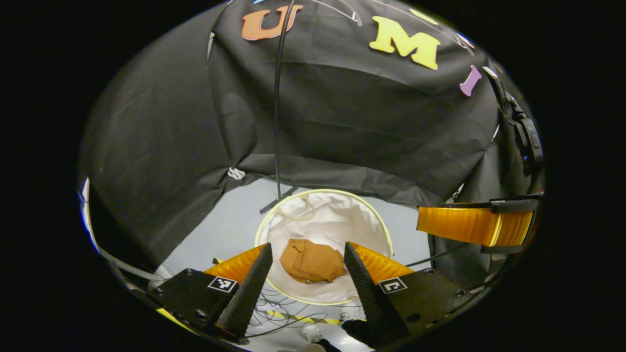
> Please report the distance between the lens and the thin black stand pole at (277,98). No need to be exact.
About 53 cm.
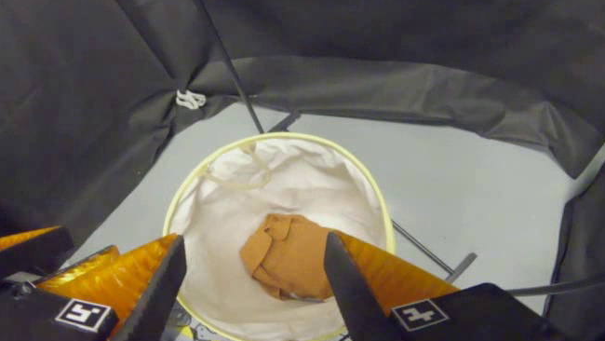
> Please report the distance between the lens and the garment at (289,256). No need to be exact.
About 51 cm.
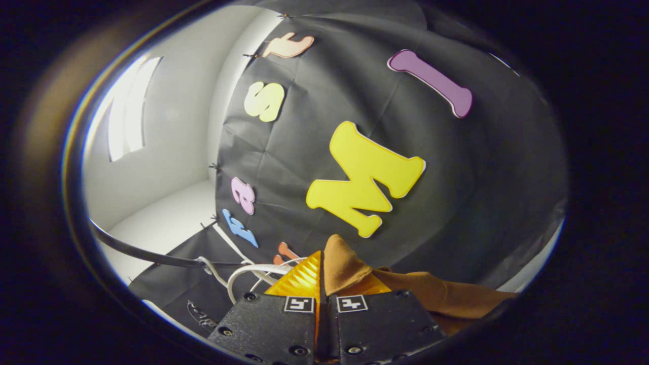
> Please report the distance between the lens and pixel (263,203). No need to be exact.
About 74 cm.
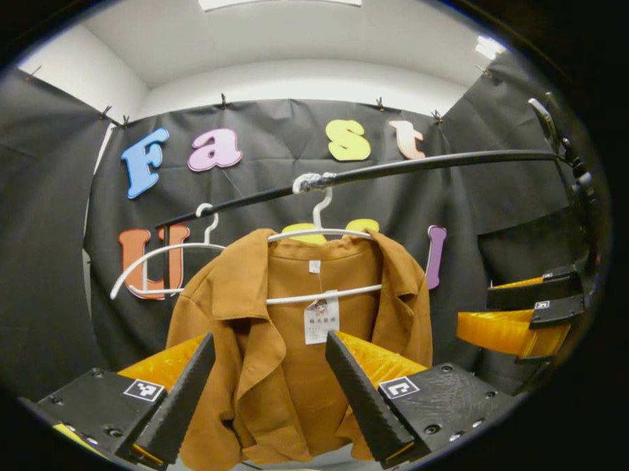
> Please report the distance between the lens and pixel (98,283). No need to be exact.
About 52 cm.
